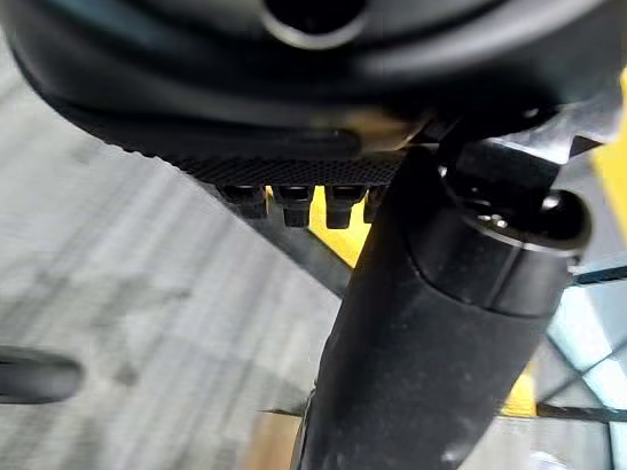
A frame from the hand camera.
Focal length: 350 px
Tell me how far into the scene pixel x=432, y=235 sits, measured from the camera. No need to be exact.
7 centimeters

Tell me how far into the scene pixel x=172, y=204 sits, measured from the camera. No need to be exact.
64 centimeters

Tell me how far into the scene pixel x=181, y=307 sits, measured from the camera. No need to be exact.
61 centimeters

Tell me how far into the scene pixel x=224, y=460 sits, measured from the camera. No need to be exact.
59 centimeters

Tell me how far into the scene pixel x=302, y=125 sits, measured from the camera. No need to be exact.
6 centimeters

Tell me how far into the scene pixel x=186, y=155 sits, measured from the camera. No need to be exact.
8 centimeters

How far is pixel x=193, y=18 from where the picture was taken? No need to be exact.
5 centimeters

